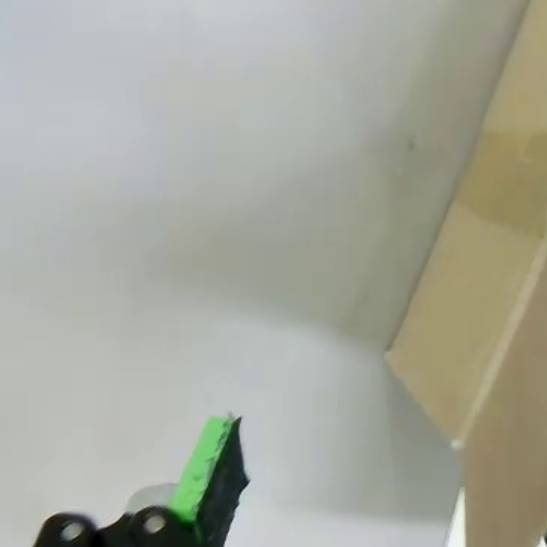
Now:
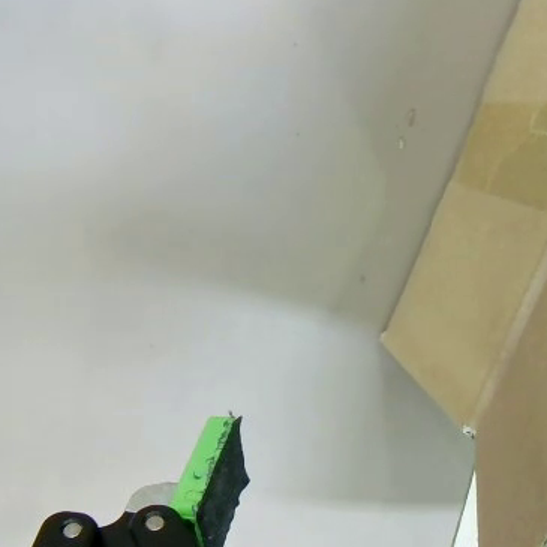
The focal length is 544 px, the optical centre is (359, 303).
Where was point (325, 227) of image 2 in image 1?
[329, 249]
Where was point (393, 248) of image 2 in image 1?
[395, 270]
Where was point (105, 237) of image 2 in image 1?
[122, 254]
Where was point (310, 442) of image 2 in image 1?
[314, 454]
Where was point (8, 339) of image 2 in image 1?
[30, 345]
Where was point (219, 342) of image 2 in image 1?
[227, 355]
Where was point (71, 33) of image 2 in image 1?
[91, 65]
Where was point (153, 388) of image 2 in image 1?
[164, 397]
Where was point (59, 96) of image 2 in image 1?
[80, 123]
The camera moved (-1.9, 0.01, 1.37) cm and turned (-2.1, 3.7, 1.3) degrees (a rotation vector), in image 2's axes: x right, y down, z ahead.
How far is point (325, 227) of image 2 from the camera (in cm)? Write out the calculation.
Match in image 1: (329, 249)
Lens distortion: small
Corrected for the turn = (329, 249) rotated by (2.1, -3.7, -1.3) degrees = (292, 230)
Parallax in x = 292 − 325 = -33 px
Pixels from centre = 292 − 359 = -67 px
Depth = (focal length × move right − pixels from centre × move ahead) ÷ parallax = (544 × (-1.9) − (-67) × 1.37) ÷ (-33) = (-1033.6 − (-91.79)) ÷ (-33) = -941.81 ÷ (-33) = 28.5 cm
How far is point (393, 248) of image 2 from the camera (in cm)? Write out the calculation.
Match in image 1: (395, 270)
Lens distortion: small
Corrected for the turn = (395, 270) rotated by (2.1, -3.7, -1.3) degrees = (359, 250)
Parallax in x = 359 − 393 = -34 px
Pixels from centre = 359 − 359 = 0 px
Depth = (focal length × move right − pixels from centre × move ahead) ÷ parallax = (544 × (-1.9) − 0 × 1.37) ÷ (-34) = (-1033.6 − 0) ÷ (-34) = -1033.6 ÷ (-34) = 30.4 cm
